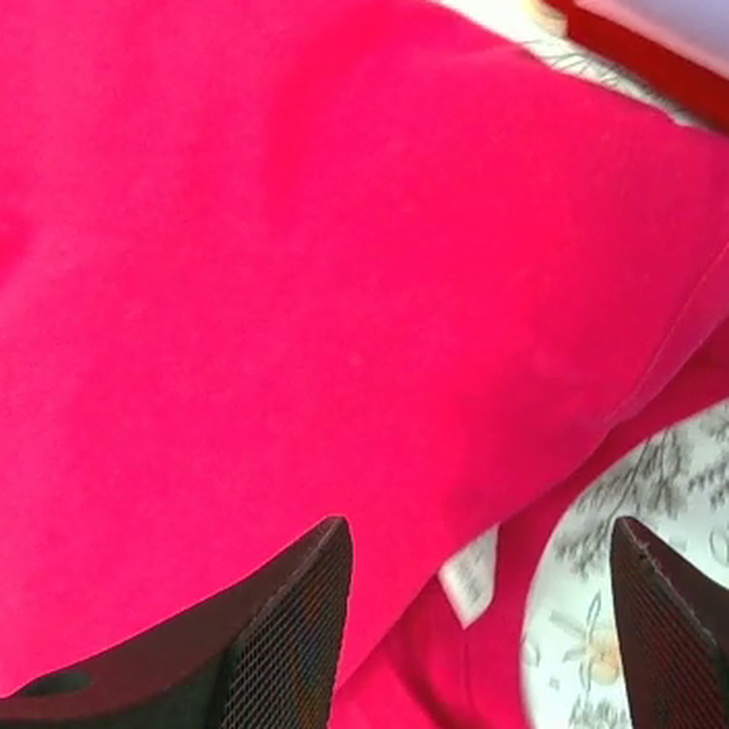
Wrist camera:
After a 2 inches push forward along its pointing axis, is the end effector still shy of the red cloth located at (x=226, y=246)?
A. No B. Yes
B
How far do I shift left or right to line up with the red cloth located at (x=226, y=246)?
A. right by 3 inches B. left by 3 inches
B
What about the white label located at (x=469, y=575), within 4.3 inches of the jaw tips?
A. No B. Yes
B
